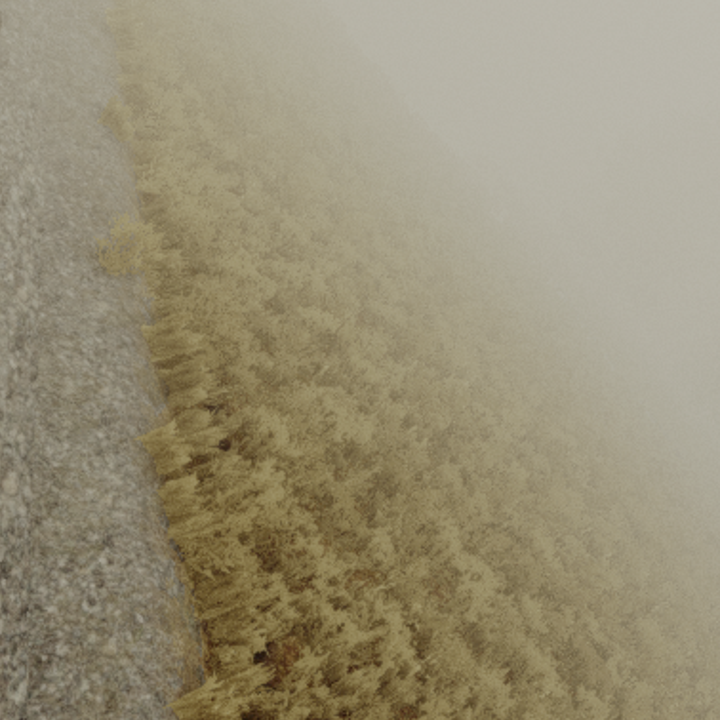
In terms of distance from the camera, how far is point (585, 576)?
9.46 metres

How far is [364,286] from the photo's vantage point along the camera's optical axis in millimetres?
12028

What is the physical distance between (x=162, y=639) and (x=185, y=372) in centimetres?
261

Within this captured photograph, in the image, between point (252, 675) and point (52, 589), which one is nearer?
point (52, 589)

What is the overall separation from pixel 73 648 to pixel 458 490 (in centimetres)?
561

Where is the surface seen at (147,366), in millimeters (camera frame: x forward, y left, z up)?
(5681, 1838, -72)

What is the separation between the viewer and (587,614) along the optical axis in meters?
8.48

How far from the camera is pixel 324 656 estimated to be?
489cm

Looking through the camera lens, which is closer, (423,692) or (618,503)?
(423,692)

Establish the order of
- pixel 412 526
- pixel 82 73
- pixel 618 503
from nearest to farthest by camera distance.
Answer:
pixel 412 526, pixel 82 73, pixel 618 503

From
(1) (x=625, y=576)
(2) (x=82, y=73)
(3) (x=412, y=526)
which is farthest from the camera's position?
(1) (x=625, y=576)

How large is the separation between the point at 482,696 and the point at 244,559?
3.07 meters

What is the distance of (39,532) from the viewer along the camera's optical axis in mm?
3878

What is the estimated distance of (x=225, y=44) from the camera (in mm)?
15598

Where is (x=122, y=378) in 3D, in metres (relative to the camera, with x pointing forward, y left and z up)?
(5.23, 1.88, -0.16)

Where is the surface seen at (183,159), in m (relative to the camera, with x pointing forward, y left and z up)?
(9.56, 2.53, 2.96)

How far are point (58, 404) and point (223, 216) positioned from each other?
4.94m

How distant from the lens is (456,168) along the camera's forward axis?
1301 inches

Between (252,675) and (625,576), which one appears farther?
(625,576)
